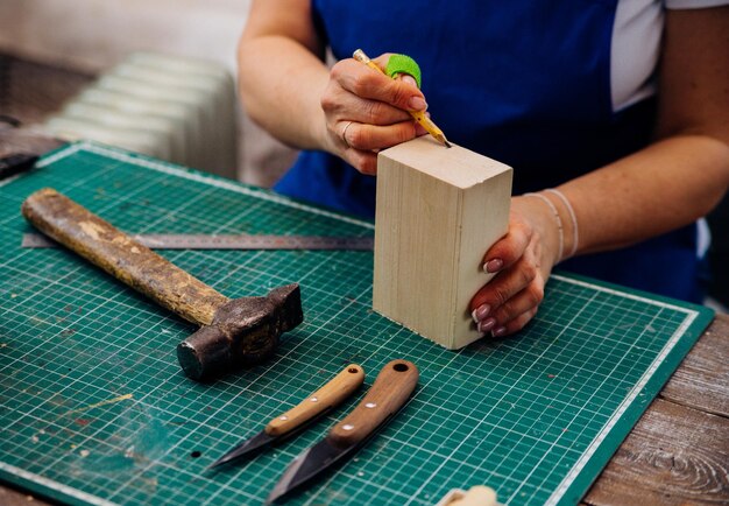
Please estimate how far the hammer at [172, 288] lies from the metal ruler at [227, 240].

Somewhere around 114 mm.

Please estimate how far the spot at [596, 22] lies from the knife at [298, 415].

Somewhere around 410 mm.

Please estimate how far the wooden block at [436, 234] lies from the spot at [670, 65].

Somewhere around 280 mm.

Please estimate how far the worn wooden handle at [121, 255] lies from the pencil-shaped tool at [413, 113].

Somewhere around 232 mm.

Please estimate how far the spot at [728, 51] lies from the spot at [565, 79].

Somewhere around 122 mm.

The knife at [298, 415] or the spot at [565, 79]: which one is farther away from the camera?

Probably the spot at [565, 79].

